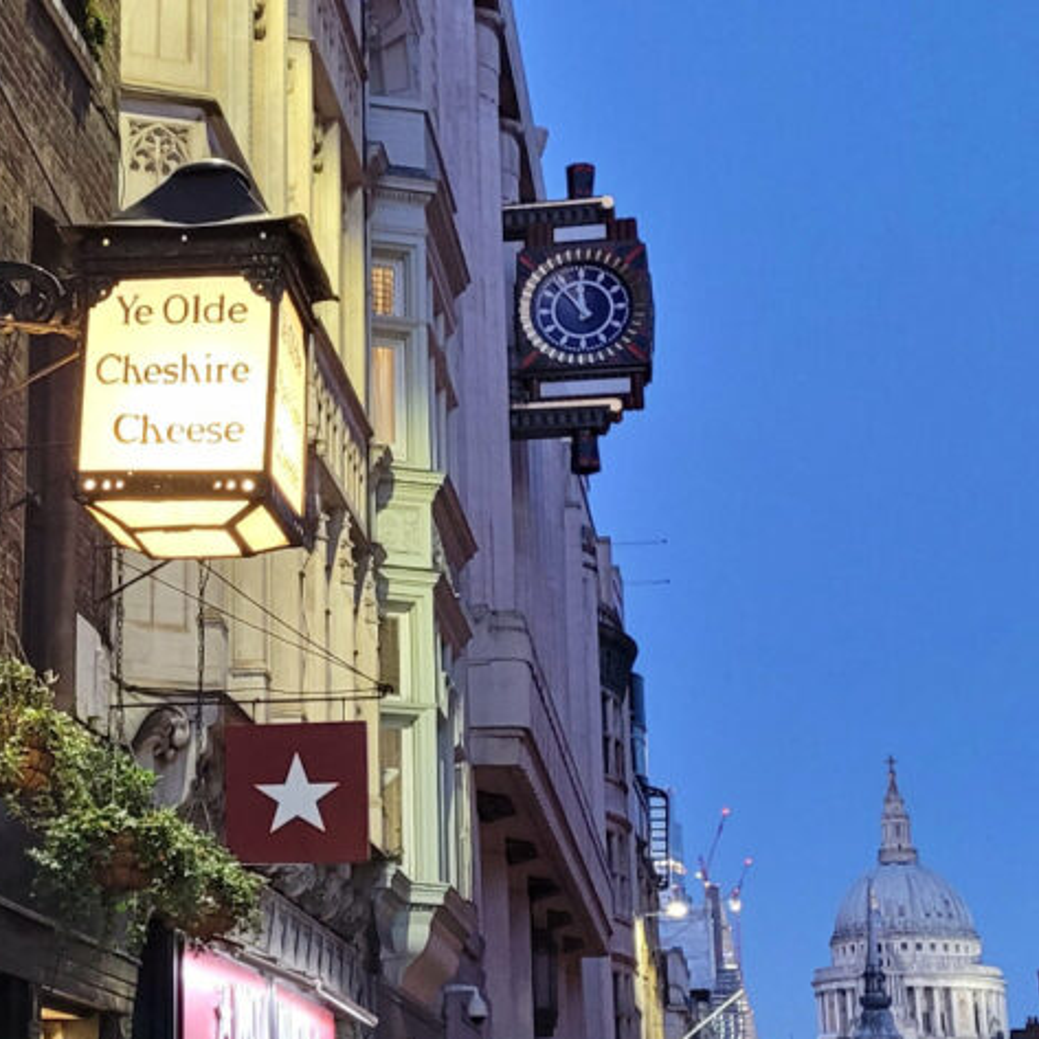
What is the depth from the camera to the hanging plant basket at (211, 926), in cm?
1421.9
